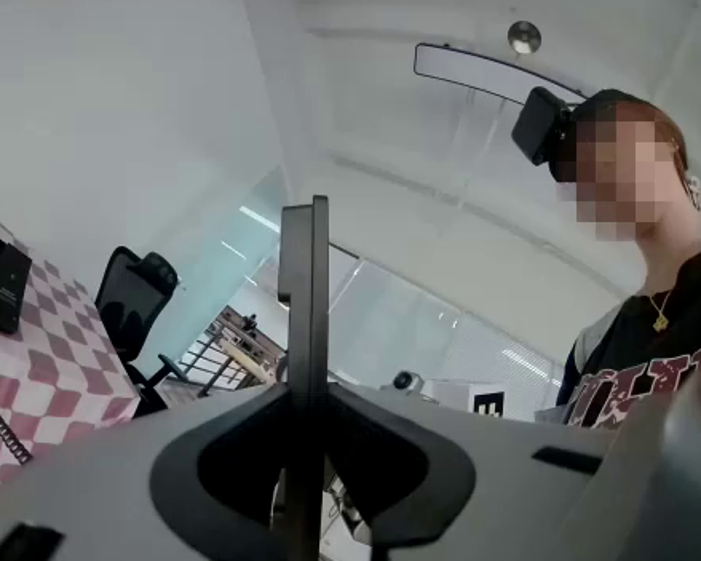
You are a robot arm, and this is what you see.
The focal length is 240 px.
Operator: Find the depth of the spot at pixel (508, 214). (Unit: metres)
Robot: 2.197 metres
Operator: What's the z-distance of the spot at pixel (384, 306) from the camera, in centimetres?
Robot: 221.8 centimetres
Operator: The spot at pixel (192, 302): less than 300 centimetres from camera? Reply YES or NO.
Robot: YES
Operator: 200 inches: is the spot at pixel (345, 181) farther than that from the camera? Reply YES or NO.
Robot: NO
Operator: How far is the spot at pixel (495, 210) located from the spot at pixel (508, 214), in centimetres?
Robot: 13.5 centimetres
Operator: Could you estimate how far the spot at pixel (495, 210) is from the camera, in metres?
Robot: 2.231 metres
